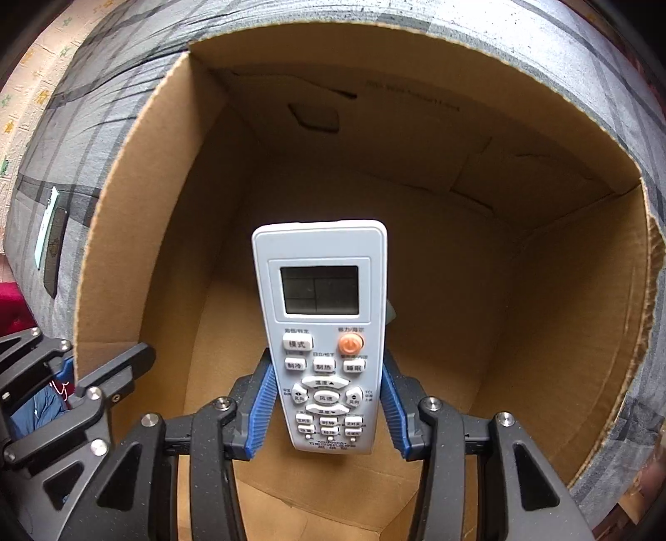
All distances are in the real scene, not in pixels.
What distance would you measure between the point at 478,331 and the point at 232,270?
0.575ft

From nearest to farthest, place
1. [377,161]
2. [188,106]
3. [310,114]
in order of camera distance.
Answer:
[188,106] < [310,114] < [377,161]

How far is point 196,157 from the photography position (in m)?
0.11

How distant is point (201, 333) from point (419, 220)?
17.7cm

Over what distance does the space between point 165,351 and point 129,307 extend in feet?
0.18

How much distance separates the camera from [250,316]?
172 mm

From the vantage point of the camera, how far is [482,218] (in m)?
0.15

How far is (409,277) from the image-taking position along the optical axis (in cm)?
15.5

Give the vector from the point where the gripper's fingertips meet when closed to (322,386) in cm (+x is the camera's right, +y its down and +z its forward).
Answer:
(-0.3, 0.5, -2.5)

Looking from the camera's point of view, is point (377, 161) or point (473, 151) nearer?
point (473, 151)

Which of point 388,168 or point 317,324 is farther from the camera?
point 388,168

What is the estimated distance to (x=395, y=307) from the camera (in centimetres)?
15.7

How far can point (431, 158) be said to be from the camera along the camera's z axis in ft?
0.39

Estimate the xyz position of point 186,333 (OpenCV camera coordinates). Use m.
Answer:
(-0.104, 0.033, 0.167)

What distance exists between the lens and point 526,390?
0.315ft

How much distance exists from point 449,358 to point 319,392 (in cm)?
9.6

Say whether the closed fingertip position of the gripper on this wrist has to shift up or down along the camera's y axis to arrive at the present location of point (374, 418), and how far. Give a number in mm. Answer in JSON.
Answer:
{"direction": "down", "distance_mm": 24}

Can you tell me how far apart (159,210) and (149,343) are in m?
0.08

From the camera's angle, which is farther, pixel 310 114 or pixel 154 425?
pixel 310 114

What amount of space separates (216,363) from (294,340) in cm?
11.5

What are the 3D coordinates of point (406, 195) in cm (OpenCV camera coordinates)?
(5.1, -6.1, 15.5)

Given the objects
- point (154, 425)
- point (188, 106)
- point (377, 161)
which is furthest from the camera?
point (377, 161)

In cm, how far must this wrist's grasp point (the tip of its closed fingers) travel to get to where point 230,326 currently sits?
8.5

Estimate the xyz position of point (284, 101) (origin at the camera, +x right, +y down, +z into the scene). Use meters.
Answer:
(-0.023, -0.100, 0.109)

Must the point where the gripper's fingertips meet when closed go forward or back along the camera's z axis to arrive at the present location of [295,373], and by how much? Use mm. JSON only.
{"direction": "back", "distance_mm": 26}

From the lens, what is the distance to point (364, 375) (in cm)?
10.0

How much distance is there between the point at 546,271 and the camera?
0.359ft
